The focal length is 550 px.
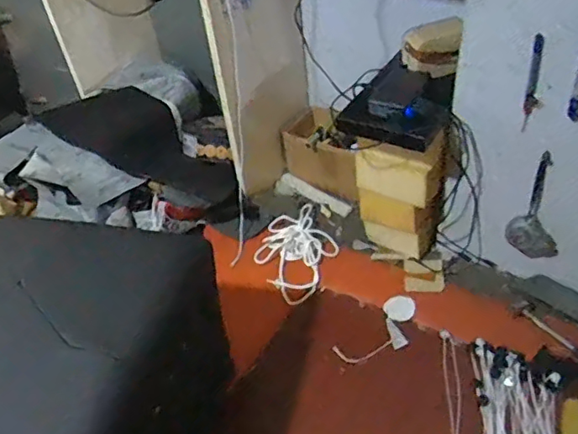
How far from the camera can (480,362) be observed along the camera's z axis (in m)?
1.010

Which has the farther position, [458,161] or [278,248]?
[278,248]

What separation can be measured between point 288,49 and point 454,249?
594 millimetres

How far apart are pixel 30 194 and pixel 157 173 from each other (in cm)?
33.4

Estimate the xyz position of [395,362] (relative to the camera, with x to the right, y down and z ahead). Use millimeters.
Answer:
(205, 279, 1049)

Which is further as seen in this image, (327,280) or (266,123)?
(266,123)

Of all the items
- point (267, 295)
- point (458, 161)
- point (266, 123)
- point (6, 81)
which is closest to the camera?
point (458, 161)

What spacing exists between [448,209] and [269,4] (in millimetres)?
590

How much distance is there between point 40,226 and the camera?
0.832 m

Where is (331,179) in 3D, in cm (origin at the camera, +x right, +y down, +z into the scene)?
(10.2, -8.9, 131.9)

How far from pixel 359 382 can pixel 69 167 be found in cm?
75.2

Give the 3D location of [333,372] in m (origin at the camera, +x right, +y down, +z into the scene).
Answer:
(0.084, 0.291, 1.023)

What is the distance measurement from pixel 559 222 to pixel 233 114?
0.696m

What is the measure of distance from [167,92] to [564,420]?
113.1 centimetres

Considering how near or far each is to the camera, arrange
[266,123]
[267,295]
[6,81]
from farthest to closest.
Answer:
[6,81] → [266,123] → [267,295]

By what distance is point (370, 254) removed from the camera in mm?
1244

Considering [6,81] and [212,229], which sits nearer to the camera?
[212,229]

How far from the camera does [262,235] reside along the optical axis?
1269mm

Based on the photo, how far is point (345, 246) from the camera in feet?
4.135

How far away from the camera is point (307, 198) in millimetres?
1365

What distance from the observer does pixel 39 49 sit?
144.3 centimetres

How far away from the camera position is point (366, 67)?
1.273 metres

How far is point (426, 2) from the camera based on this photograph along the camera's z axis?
1.095m
